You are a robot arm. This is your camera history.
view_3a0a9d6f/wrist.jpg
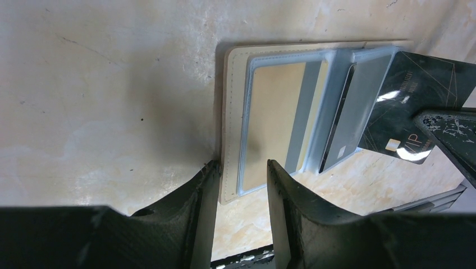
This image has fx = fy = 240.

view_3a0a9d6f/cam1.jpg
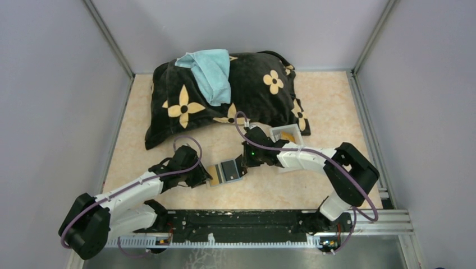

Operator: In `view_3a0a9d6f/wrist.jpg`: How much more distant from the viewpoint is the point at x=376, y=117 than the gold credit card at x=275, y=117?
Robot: 55 mm
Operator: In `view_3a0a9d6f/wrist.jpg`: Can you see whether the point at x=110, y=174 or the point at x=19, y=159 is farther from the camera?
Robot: the point at x=110, y=174
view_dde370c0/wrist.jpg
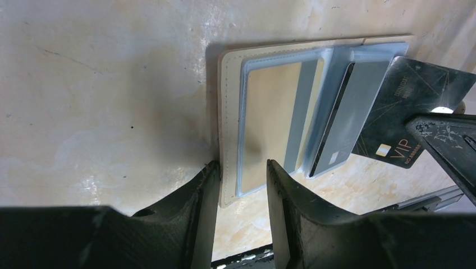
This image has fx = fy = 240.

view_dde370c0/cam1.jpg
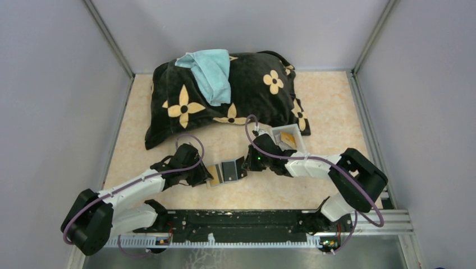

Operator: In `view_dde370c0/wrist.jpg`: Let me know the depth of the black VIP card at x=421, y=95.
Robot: 178 mm
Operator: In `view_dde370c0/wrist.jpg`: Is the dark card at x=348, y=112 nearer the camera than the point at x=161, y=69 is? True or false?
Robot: false
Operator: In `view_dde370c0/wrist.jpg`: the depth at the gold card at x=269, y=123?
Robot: 147 mm
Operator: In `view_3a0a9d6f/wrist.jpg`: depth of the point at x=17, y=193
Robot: 104 mm
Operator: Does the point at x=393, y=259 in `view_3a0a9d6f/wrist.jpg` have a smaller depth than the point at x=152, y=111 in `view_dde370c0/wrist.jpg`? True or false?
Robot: true
